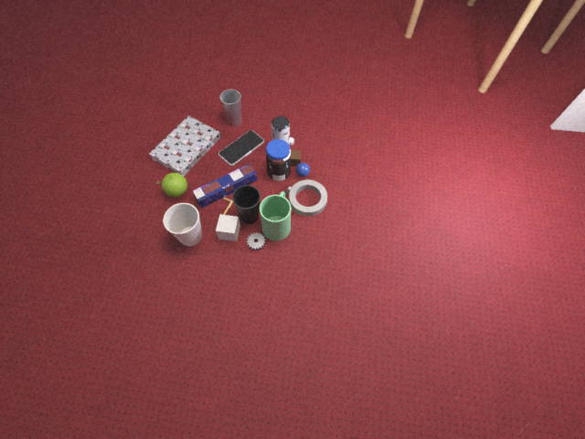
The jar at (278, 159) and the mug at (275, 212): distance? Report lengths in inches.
5.9 inches.
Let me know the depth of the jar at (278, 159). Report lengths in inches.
39.5 inches.
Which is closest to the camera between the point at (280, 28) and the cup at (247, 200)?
The cup at (247, 200).
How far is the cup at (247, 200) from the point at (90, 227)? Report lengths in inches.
17.9 inches.
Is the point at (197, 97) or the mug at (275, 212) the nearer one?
The mug at (275, 212).
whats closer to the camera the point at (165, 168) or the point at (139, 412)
The point at (139, 412).
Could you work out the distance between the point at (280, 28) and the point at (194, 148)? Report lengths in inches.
27.5 inches.
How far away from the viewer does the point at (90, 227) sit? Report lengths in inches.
39.9 inches.
